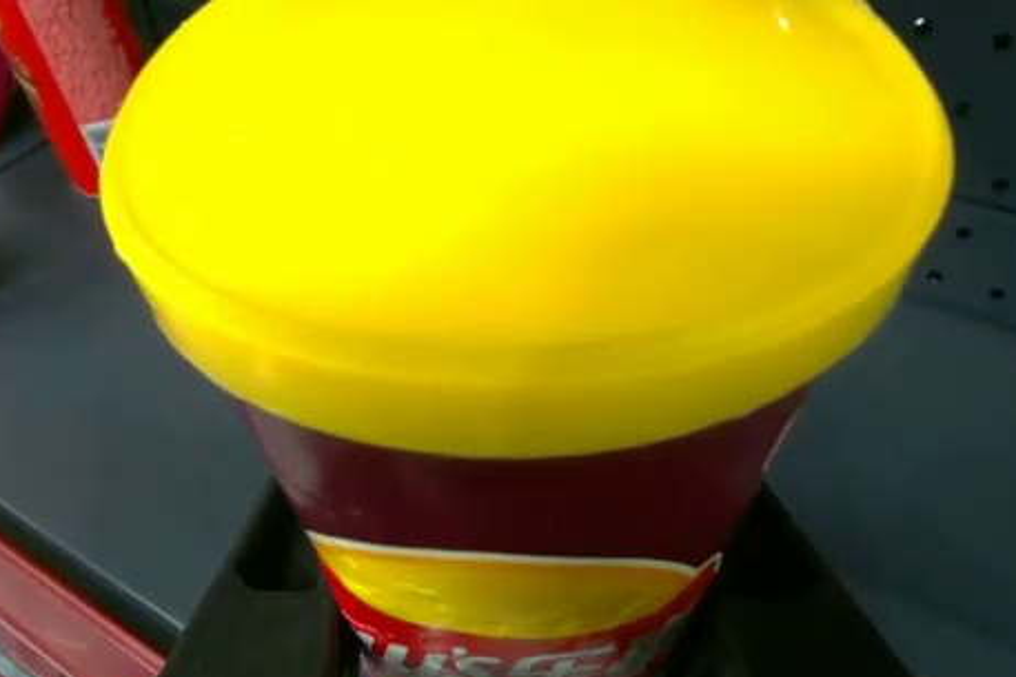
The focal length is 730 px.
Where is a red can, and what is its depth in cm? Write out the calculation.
Location: (69, 41)
Edge pixels: (29, 101), (141, 43)
Apparent span = sqrt((141 - 29)**2 + (101 - 43)**2) = 126 px
Real span ~ 6.1 cm
Distance from the camera = focal length * real span / apparent span = 730 * 6.1 / 126 = 35.3 cm
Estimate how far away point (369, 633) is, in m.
0.077
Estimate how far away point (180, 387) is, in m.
0.311
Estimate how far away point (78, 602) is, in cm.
25.6
